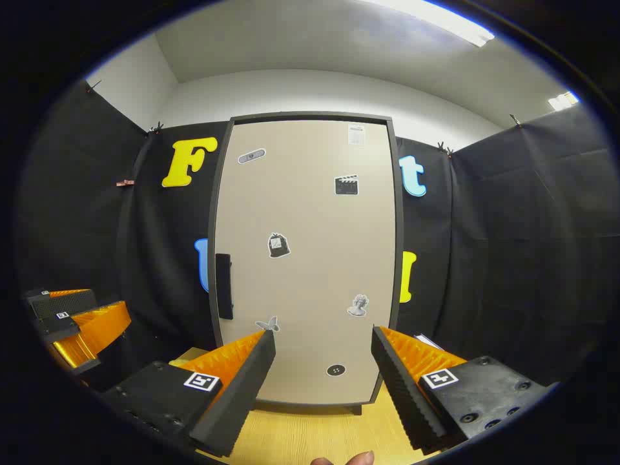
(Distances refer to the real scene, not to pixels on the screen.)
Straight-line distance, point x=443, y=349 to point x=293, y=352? Roughly 90.9 cm
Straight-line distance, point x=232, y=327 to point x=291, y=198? Roughly 31.5 cm
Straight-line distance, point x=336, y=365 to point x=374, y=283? Roughly 21.6 cm
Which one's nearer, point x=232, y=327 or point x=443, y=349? Point x=232, y=327
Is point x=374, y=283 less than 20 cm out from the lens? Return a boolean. False
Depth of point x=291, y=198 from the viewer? Roughly 37.7 cm
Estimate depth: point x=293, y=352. Roughly 35.0 cm
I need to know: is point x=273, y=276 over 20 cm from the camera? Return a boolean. True
